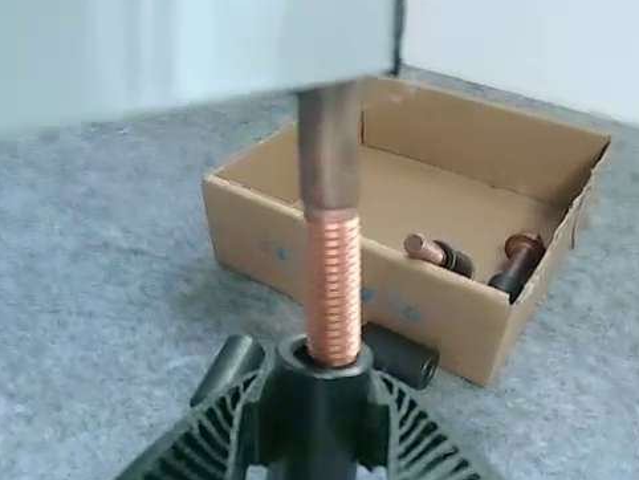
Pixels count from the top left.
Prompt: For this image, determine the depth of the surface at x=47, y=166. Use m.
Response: Roughly 0.395 m.

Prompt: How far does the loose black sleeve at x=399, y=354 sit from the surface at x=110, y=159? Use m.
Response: Roughly 0.250 m.

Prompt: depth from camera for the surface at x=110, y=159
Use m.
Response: Roughly 0.401 m.

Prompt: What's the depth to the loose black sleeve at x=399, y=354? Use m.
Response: Roughly 0.244 m.

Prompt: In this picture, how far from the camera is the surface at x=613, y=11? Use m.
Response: Roughly 0.396 m.

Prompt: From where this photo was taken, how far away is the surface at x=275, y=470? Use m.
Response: Roughly 0.115 m.

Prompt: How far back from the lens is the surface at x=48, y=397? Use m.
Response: Roughly 0.250 m.

